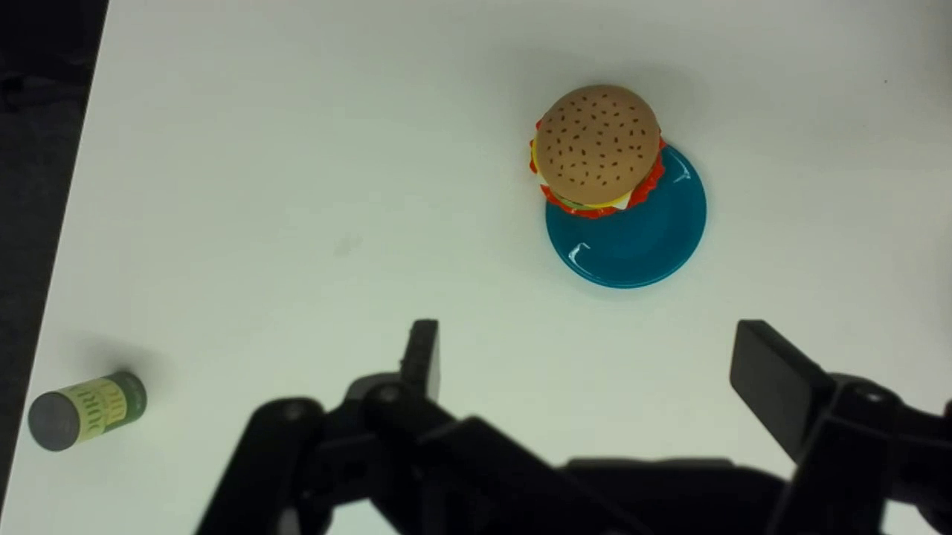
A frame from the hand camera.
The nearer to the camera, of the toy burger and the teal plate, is the toy burger.
